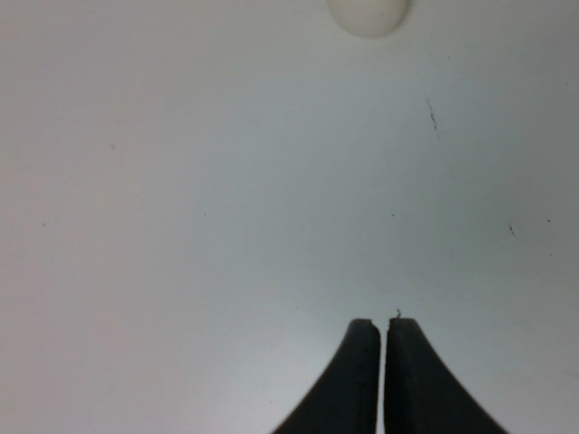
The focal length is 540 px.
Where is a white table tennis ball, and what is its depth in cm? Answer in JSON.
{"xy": [365, 22], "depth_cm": 27.4}
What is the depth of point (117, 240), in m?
0.283
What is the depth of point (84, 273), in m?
0.282
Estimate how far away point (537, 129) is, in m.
0.281
